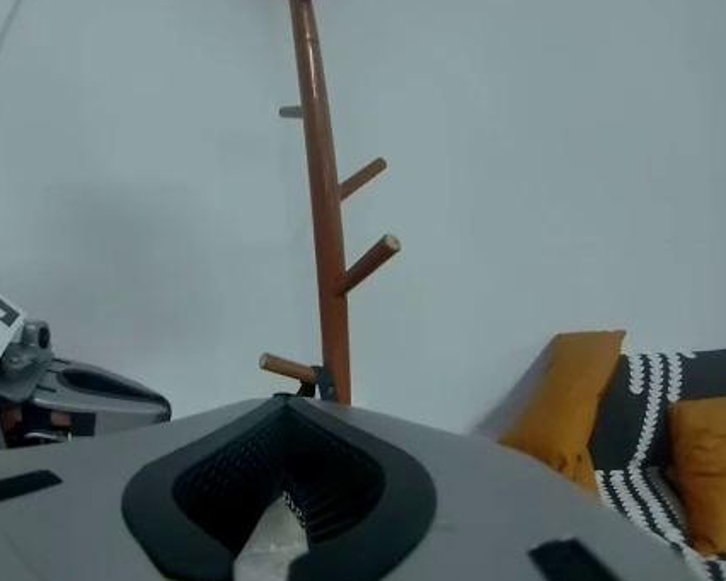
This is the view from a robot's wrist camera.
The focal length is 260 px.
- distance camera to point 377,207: 25 inches
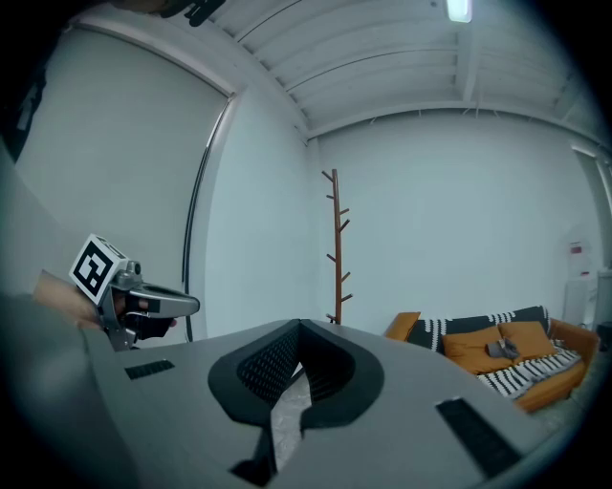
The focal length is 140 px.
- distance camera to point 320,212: 38 inches
